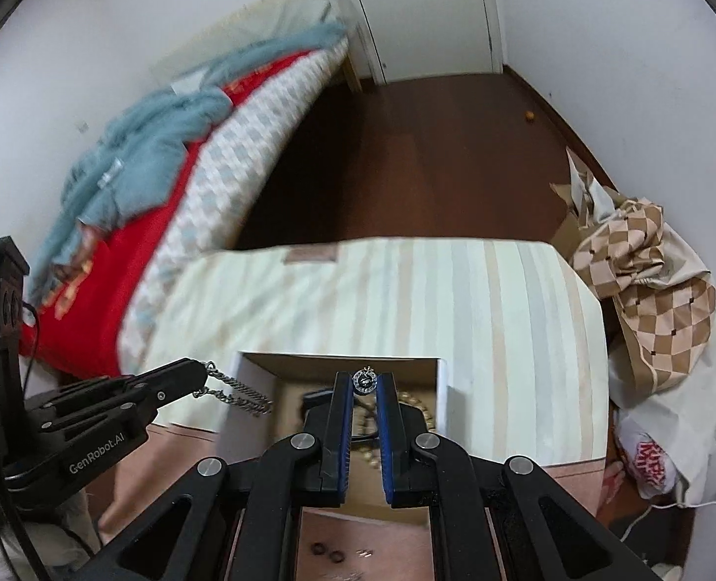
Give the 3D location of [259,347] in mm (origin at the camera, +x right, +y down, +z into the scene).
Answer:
(-111, 64, 326)

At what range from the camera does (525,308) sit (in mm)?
268

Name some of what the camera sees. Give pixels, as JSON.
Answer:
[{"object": "silver chain", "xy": [238, 393]}, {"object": "round silver pendant", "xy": [365, 379]}]

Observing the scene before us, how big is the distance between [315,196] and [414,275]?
3.216 ft

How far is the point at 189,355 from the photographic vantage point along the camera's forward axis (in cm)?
35.2

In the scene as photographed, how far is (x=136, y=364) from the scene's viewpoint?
1.232 feet

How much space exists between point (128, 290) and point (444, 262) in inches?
19.50

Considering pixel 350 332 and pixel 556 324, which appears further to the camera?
pixel 350 332

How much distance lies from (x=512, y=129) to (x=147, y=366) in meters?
1.59

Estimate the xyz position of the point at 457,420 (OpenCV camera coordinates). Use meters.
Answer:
(0.087, 0.113, 0.238)

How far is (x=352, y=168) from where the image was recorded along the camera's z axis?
1.25 metres

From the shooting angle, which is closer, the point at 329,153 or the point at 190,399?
the point at 190,399

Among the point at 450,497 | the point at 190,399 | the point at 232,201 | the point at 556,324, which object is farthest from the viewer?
the point at 232,201

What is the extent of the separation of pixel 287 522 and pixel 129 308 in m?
0.51

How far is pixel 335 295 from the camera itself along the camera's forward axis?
34.0 cm

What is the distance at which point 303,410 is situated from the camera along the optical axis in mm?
256

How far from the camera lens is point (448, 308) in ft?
0.97

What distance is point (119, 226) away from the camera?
0.59m
